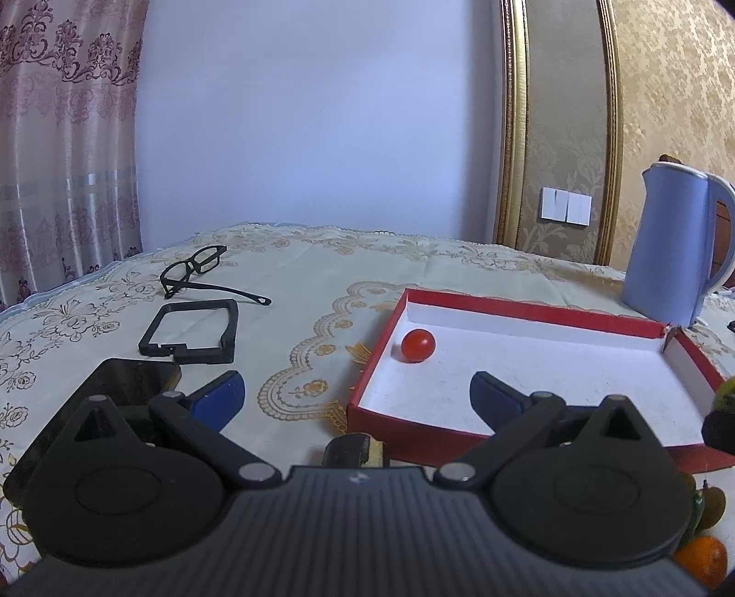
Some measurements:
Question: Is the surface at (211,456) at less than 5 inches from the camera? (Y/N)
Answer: Y

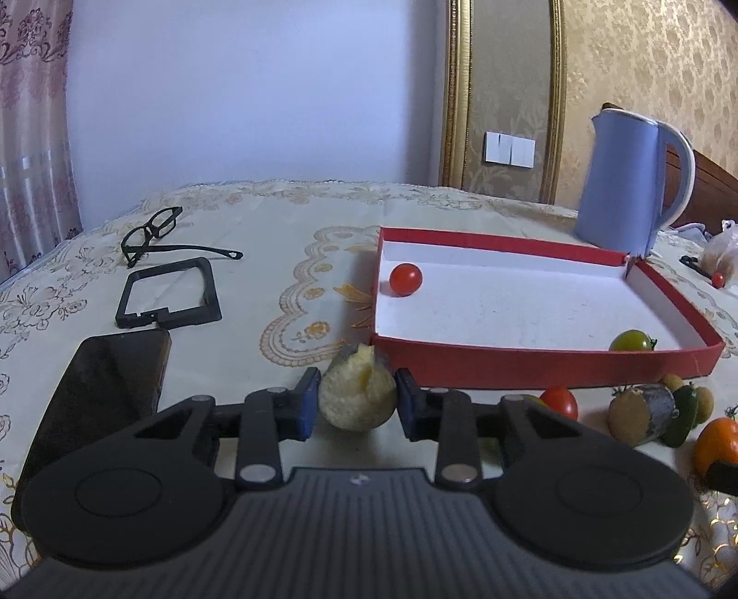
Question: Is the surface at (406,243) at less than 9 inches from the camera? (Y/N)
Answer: N

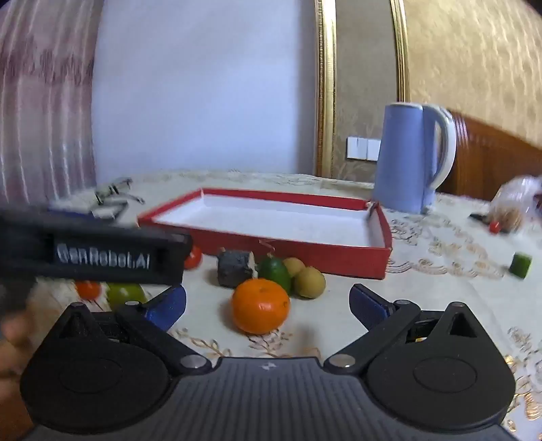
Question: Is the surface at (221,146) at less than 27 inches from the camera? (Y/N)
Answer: N

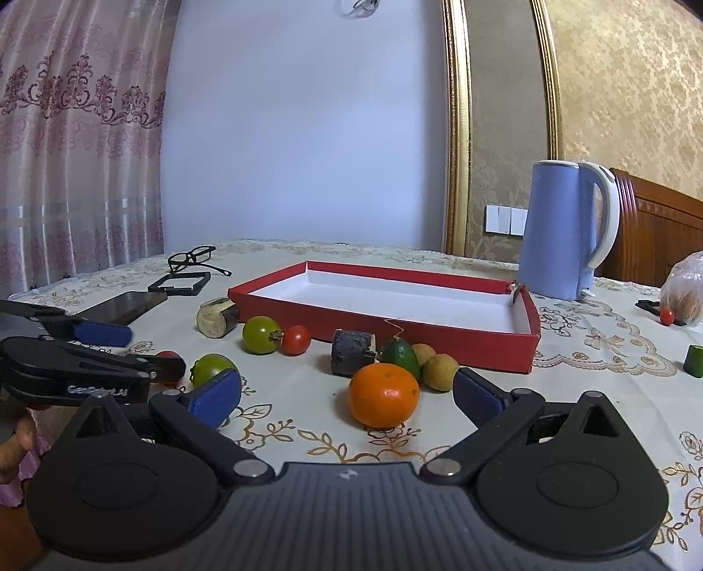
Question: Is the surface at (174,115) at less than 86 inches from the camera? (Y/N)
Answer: Y

